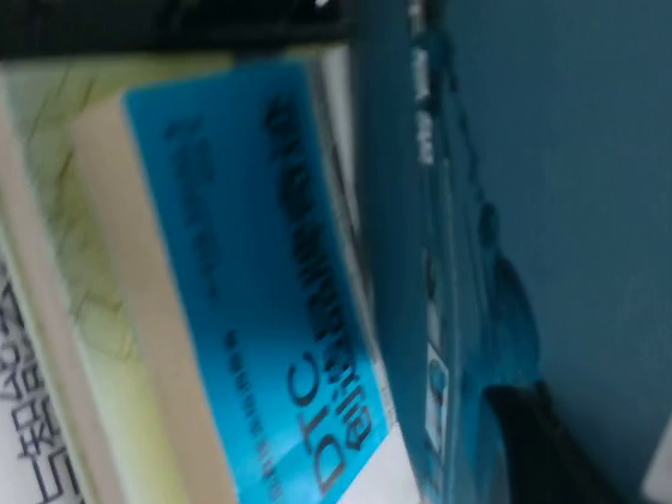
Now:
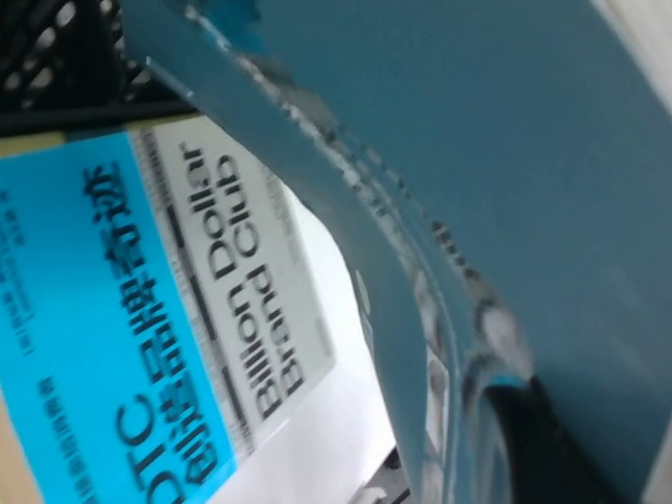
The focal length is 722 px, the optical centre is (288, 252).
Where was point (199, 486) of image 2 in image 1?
[357, 452]
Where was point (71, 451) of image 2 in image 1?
[251, 410]
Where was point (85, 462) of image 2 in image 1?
[263, 422]
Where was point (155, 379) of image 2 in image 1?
[319, 337]
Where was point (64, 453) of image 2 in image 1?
[245, 411]
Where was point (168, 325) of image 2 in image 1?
[330, 279]
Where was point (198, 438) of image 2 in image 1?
[355, 401]
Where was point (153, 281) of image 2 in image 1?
[318, 229]
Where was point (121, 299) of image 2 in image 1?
[293, 248]
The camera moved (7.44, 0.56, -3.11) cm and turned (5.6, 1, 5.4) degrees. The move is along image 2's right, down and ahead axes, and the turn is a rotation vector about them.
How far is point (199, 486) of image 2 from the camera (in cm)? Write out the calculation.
Same point in image 1: (357, 452)
Lens distortion: small
Without the rotation = (357, 452) rotated by (-5.6, -1, -5.4) degrees = (369, 523)
Shift in x = 369 - 199 = 170 px
Pixels from centre = 369 - 288 = 81 px
Depth = (focal length · move right - pixels from centre · move ahead) / shift = (722 · 7.44 - 81 · (-3.11)) / 170 = (5371.68 - (-251.91)) / 170 = 5623.59 / 170 = 33.1 cm
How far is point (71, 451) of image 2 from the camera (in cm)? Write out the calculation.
Same point in image 1: (251, 410)
Lens distortion: small
Without the rotation = (251, 410) rotated by (-5.6, -1, -5.4) degrees = (256, 489)
Shift in x = 256 - 71 = 185 px
Pixels from centre = 256 - 288 = -32 px
Depth = (focal length · move right - pixels from centre · move ahead) / shift = (722 · 7.44 - (-32) · (-3.11)) / 185 = (5371.68 - 99.52) / 185 = 5272.16 / 185 = 28.5 cm
